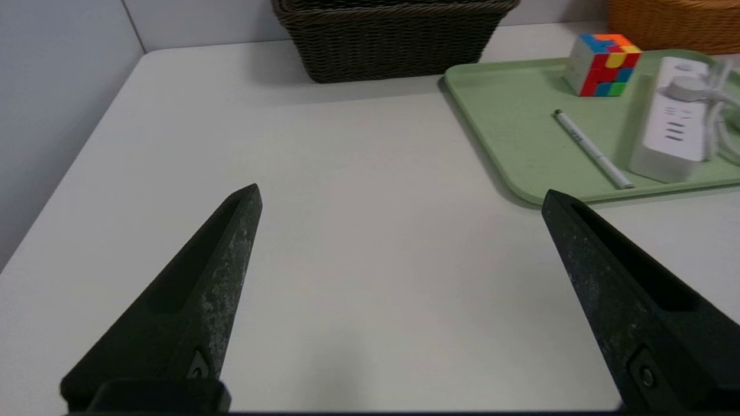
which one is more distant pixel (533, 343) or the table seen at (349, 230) the table seen at (349, 230)
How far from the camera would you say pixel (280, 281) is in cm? approx. 28.4 centimetres
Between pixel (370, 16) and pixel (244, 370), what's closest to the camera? pixel (244, 370)
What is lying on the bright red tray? The tray is green, not red, and it holds a puzzle cube, a pen or marker, and a power strip with a cord plugged in.
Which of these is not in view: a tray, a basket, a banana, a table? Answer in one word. Banana
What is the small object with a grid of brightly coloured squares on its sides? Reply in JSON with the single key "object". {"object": "puzzle cube"}
